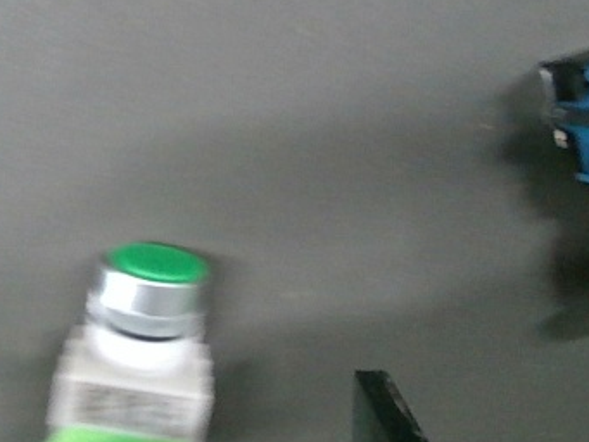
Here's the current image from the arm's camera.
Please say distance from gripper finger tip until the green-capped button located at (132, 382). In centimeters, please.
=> 1.1 cm
